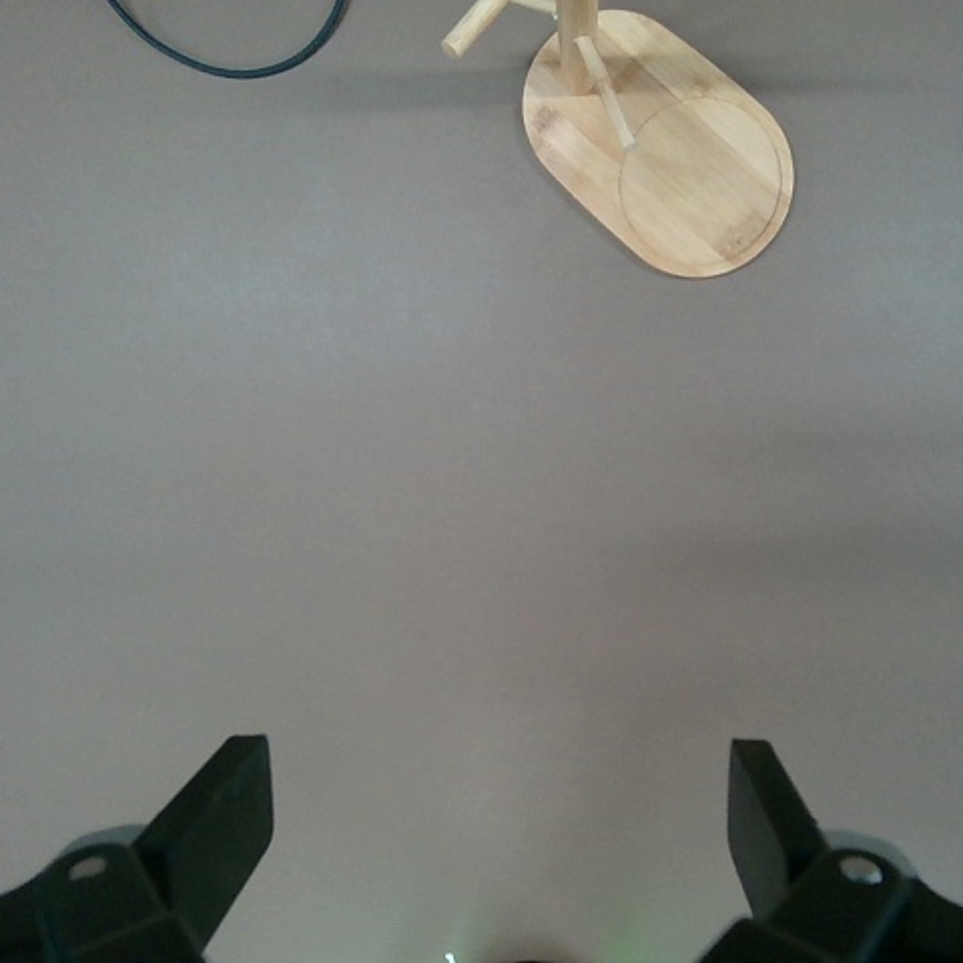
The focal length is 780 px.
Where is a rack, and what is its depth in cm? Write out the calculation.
Location: (683, 161)
Opposite edges: (563, 188), (691, 46)
Size in the image = sqrt((691 - 563)^2 + (188 - 46)^2) = 191 px
True size: about 13.5 cm
Distance from the camera = focal length * true size / size in the image = 780 * 13.5 / 191 = 55.1 cm
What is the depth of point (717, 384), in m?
0.61
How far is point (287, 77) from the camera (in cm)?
58.3
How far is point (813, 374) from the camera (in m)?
0.61
